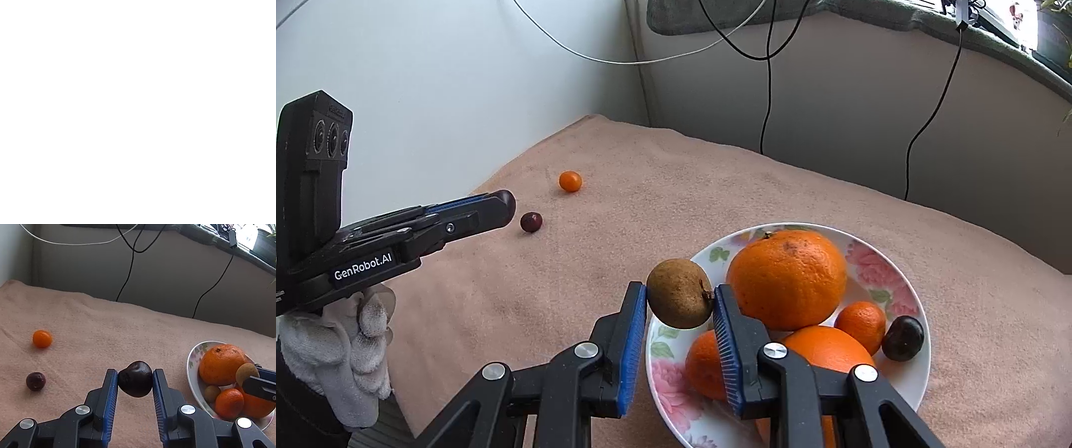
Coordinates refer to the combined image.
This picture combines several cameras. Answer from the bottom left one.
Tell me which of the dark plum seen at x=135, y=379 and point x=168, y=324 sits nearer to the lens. The dark plum seen at x=135, y=379 is nearer.
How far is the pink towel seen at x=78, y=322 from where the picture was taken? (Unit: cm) 30 centimetres.
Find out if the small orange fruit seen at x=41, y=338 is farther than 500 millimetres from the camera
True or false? False
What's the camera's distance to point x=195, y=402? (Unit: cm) It's roughly 25 centimetres from the lens.
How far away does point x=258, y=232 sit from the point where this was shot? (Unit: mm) Point x=258, y=232 sits about 540 millimetres away.
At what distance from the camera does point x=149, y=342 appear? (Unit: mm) Around 316 millimetres.
